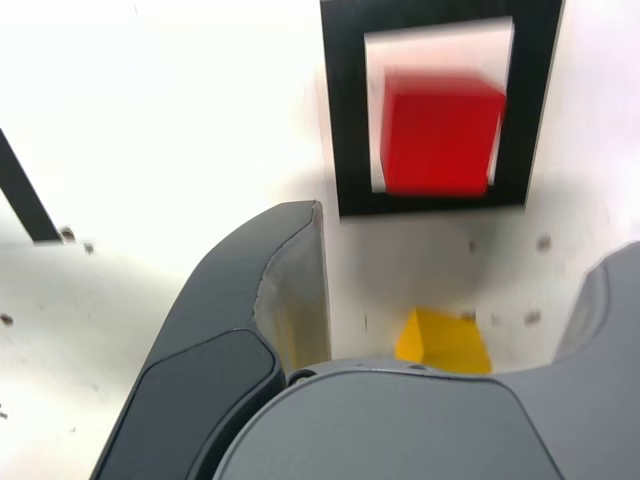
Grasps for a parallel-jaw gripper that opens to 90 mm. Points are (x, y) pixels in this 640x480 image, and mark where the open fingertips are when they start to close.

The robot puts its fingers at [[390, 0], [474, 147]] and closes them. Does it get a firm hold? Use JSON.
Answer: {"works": false, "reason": "finger_hits_object"}

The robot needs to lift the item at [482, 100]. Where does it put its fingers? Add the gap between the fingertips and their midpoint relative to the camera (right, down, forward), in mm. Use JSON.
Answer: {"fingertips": [[360, 125], [500, 126]], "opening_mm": 63, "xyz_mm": [51, -52, 176]}

